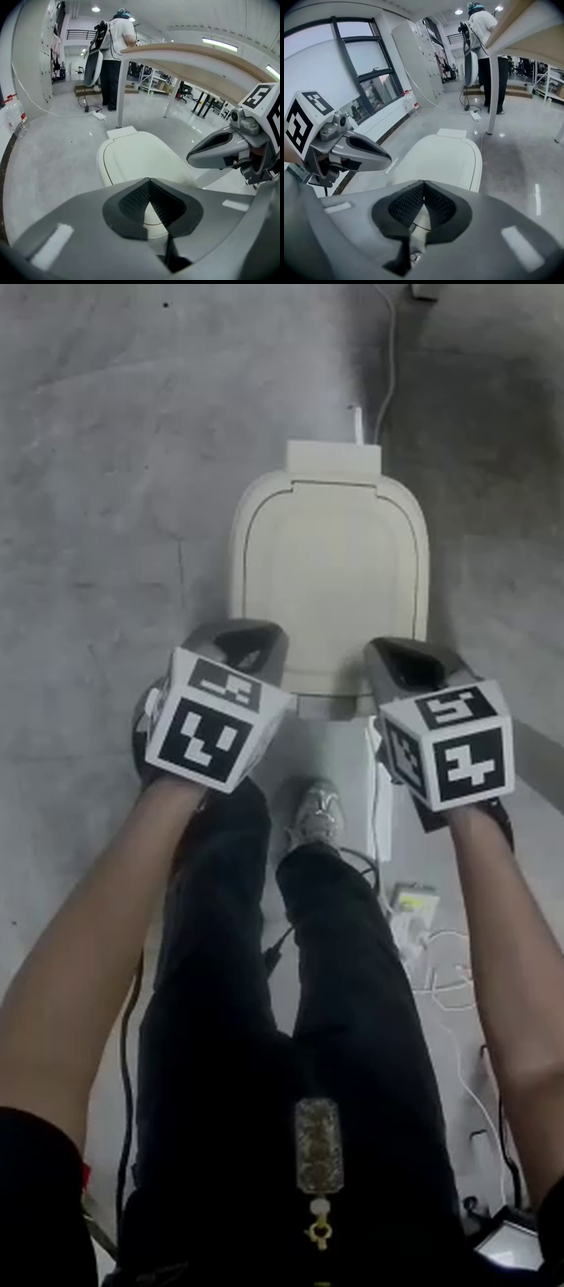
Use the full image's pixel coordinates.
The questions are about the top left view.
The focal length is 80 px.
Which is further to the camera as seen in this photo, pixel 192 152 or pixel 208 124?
pixel 208 124

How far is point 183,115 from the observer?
178.6cm

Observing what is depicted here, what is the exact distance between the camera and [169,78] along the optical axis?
2.908 m

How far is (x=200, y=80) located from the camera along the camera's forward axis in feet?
1.994

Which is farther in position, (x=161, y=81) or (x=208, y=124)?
(x=161, y=81)

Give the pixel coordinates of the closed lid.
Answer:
[138, 156]

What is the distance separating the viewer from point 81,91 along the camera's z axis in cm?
156.6

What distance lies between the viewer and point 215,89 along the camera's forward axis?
2.141ft

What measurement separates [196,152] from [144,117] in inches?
47.67

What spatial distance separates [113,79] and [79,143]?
0.912 m

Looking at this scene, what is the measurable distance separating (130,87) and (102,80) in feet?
5.699

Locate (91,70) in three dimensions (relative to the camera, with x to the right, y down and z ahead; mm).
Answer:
(-637, -866, 790)

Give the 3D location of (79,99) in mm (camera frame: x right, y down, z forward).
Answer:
(-1240, -799, 1396)

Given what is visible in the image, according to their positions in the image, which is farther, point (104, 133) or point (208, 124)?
point (208, 124)

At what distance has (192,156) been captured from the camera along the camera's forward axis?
0.124 m

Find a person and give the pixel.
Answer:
(118, 48)

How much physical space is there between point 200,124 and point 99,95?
2537 millimetres

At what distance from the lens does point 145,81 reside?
10.051 ft

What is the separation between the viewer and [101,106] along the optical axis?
128.0cm
